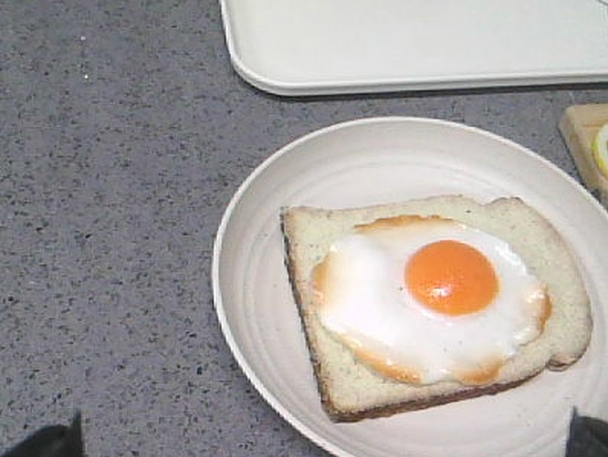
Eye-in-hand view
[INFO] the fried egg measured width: 9cm
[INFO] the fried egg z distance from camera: 33cm
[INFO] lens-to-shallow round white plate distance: 32cm
